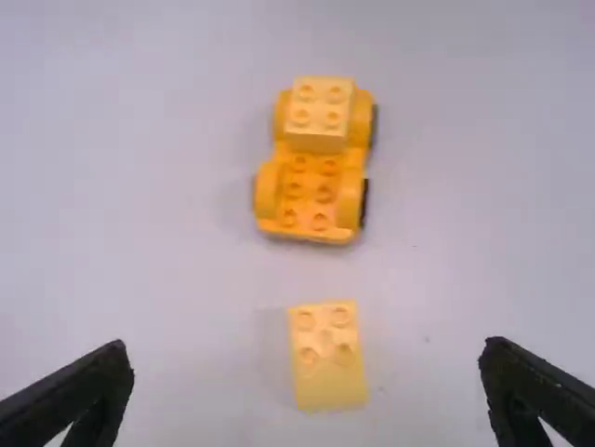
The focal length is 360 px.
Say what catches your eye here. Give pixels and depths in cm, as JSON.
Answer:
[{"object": "paler four-stud block", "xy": [319, 116], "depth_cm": 18.6}, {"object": "loose yellow block", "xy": [330, 382], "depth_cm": 15.9}, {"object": "light-yellow studded block", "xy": [318, 136], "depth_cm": 18.4}]

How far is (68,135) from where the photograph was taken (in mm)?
250

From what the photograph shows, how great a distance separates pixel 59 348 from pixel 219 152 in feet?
0.474

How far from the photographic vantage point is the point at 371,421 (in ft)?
0.558

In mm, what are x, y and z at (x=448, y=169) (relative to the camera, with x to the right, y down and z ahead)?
(83, -33, 210)

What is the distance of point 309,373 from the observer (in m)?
0.161

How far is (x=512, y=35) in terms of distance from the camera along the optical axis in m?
0.239

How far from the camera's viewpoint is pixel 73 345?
7.81 inches

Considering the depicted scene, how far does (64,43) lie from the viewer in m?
0.283

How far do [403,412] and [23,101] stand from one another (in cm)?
32.7

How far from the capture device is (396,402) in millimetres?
172

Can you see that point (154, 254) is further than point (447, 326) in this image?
Yes

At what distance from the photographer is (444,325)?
18.1cm

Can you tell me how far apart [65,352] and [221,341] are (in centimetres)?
8.9

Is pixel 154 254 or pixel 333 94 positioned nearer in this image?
pixel 333 94

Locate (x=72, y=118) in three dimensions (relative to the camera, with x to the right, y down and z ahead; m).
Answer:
(-0.165, -0.077, 0.255)

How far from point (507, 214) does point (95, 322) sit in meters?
0.236

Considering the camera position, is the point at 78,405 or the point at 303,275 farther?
the point at 303,275
